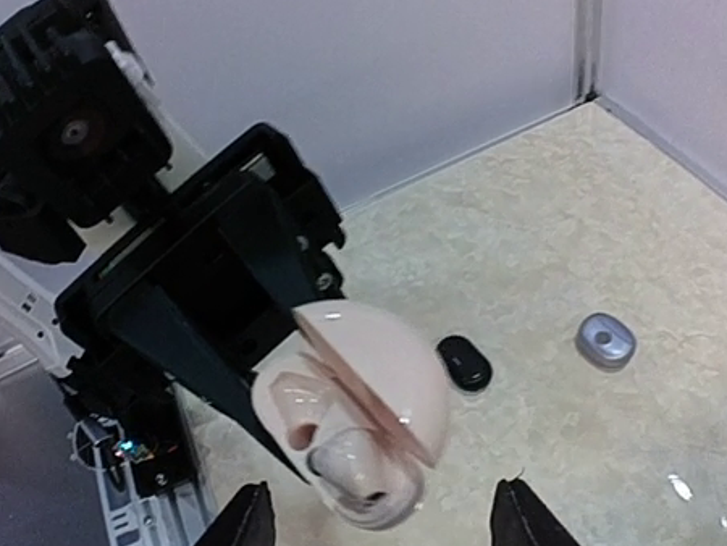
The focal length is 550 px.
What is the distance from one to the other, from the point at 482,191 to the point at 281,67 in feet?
0.986

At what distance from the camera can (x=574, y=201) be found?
66.3 cm

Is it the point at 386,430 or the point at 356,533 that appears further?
the point at 356,533

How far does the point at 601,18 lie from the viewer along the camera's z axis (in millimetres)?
712

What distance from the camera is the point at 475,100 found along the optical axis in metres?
0.761

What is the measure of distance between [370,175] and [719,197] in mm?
486

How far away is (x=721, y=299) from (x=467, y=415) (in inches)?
12.41

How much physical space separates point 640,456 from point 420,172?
1.668ft

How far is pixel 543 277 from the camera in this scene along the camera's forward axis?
0.600 meters

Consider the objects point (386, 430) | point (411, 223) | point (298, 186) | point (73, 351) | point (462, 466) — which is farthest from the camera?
point (411, 223)

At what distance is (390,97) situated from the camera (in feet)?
2.290

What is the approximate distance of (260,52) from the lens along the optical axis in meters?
0.582

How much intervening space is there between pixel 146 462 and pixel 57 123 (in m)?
0.496

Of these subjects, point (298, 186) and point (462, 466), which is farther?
point (462, 466)

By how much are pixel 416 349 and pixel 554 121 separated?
75.5cm

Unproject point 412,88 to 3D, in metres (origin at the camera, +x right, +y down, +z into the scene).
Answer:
(0.065, -0.245, 0.701)

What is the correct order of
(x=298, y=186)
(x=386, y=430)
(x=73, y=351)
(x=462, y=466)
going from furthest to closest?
(x=462, y=466)
(x=73, y=351)
(x=298, y=186)
(x=386, y=430)

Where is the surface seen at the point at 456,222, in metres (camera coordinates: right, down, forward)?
(0.116, -0.063, 0.679)

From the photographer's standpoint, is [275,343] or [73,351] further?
[73,351]

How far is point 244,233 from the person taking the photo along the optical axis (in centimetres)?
15.8

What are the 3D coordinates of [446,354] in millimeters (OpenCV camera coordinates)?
(82, 81, 541)

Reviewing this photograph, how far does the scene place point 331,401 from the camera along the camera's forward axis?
0.122 metres

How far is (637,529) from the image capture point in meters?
0.408
